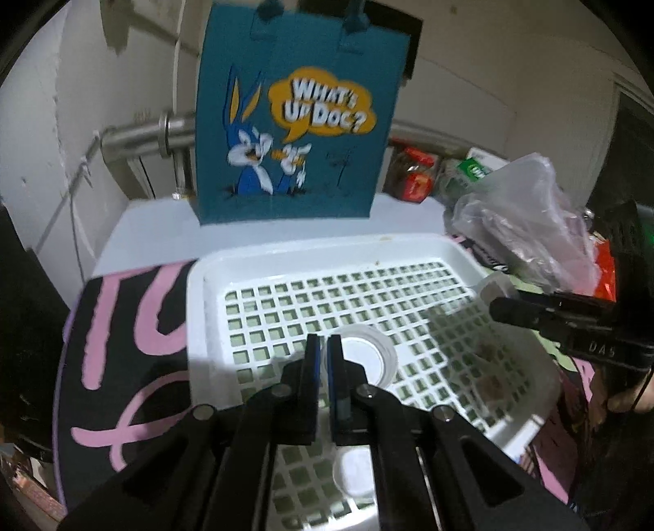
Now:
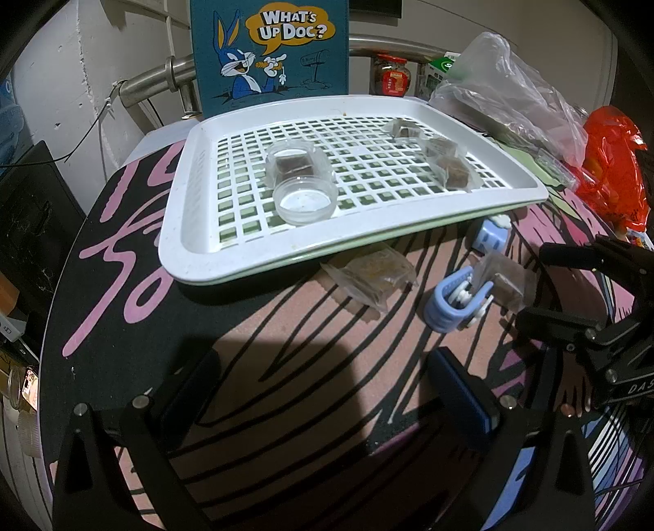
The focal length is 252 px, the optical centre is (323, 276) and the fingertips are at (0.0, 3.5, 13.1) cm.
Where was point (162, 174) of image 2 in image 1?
[154, 330]
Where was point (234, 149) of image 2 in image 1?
[248, 315]
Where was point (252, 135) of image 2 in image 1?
[268, 290]
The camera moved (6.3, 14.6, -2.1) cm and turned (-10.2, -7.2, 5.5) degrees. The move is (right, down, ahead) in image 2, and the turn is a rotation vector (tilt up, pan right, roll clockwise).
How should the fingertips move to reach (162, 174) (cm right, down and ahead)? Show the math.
In image 1: (154, 330)
Lens distortion: too large to triangulate
Depth ≈ 23.1 cm
Right of the camera ≈ -18.7 cm
Down from the camera ≈ -11.9 cm
From the fingertips = (right, down, depth) - fingertips = (-18.7, -11.9, 23.1) - (0.0, 3.5, 13.1) = (-18.7, -15.4, 10.0) cm
Between the fingers? no
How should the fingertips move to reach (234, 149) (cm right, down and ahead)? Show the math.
In image 1: (248, 315)
Lens distortion: too large to triangulate
Depth ≈ 22.8 cm
Right of the camera ≈ -9.4 cm
Down from the camera ≈ -13.3 cm
From the fingertips = (right, down, depth) - fingertips = (-9.4, -13.3, 22.8) - (0.0, 3.5, 13.1) = (-9.4, -16.8, 9.7) cm
Between the fingers? no
